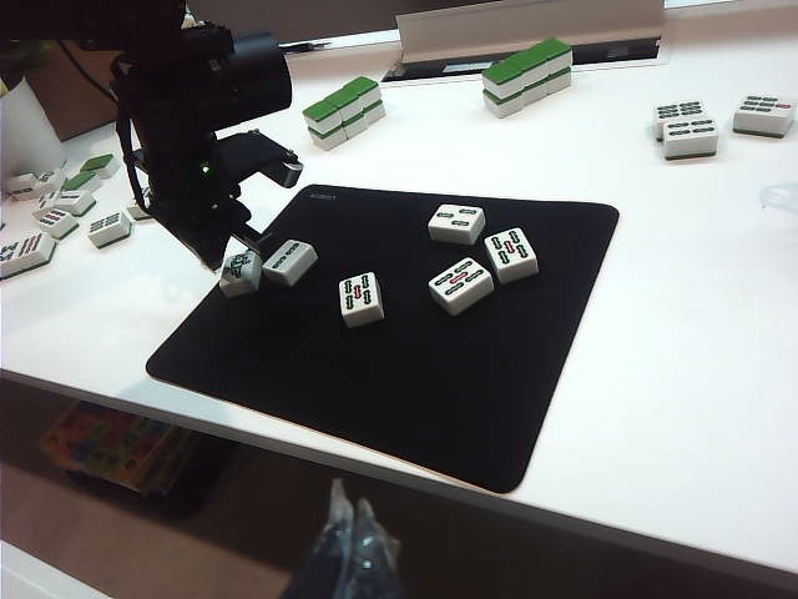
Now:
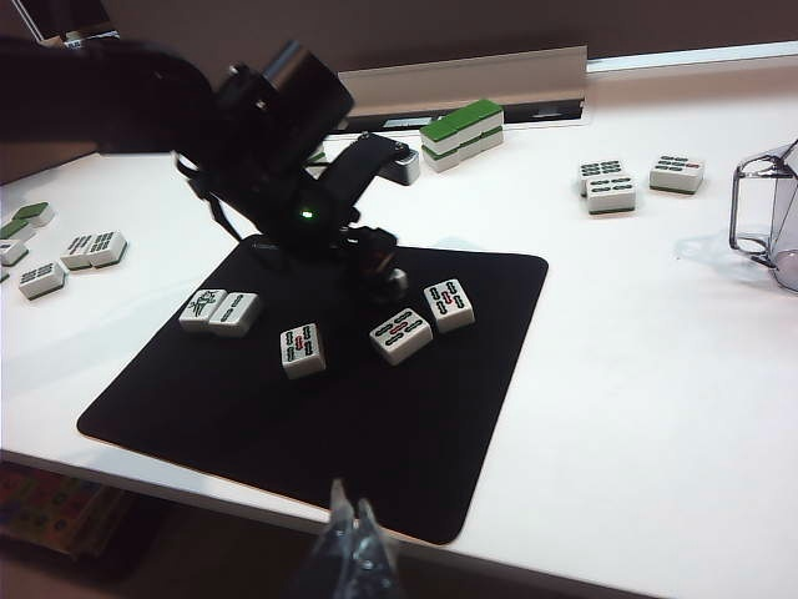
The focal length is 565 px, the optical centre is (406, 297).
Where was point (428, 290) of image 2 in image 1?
[489, 239]
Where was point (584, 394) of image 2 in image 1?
[655, 348]
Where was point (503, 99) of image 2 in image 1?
[573, 38]
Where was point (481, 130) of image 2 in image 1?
[548, 72]
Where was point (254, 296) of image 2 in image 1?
[309, 246]
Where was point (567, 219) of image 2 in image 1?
[641, 164]
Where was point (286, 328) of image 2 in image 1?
[344, 277]
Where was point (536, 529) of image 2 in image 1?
[601, 483]
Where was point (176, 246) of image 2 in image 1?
hidden
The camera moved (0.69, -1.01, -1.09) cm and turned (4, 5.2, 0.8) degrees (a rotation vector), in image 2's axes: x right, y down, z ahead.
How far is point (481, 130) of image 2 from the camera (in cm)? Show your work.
Same point in image 1: (548, 72)
Lens distortion: small
With the camera's turn undone = (548, 72) rotated by (-4, -5.2, -0.8) degrees = (489, 119)
Shift in y = 119 − 130 = -11 px
Pixels from centre = 119 − 297 = -178 px
Depth = (focal length × move down − pixels from centre × move ahead) / shift = (565 × (-1.01) − (-178) × (-1.09)) / (-11) = (-570.65 − 194.02) / (-11) = -764.67 / (-11) = 69.5 cm
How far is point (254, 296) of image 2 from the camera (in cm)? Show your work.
Same point in image 1: (309, 246)
Lens distortion: small
With the camera's turn undone = (309, 246) rotated by (-4, -5.2, -0.8) degrees = (255, 287)
Shift in y = 287 − 296 = -9 px, too small to triangulate
Depth ≈ 55.3 cm
